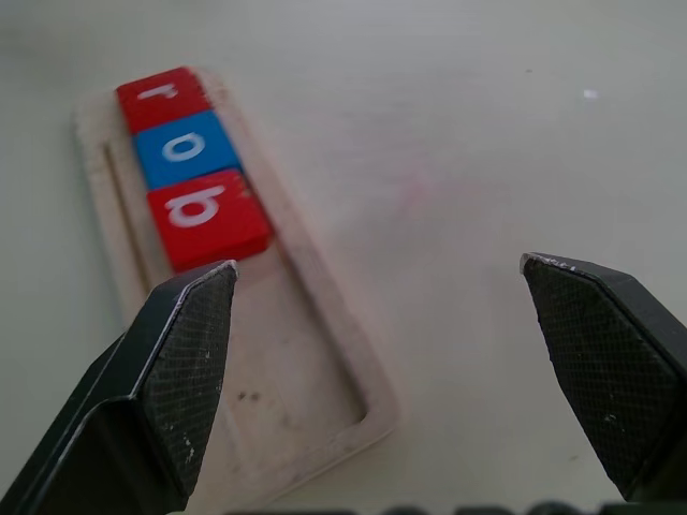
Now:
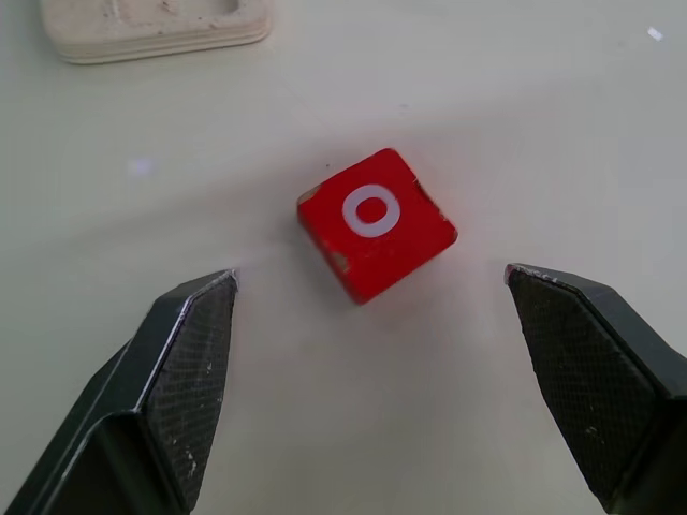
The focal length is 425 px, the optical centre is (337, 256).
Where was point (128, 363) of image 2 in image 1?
on the gripper
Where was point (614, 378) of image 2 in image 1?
on the gripper
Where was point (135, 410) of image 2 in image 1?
on the gripper
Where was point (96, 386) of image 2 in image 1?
on the gripper
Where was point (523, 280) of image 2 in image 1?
on the gripper
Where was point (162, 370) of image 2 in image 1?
on the gripper
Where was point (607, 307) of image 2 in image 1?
on the gripper
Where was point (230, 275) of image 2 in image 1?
on the gripper
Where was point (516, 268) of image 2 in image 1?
on the gripper
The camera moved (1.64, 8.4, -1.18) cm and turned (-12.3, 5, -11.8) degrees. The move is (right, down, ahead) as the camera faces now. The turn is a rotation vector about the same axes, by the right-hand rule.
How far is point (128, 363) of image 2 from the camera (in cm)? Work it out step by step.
Same point in image 1: it moves with the camera, so can't triangulate
Depth ≈ 6.3 cm
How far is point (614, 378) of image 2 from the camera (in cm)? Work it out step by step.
Same point in image 1: it moves with the camera, so can't triangulate
Depth ≈ 6.4 cm
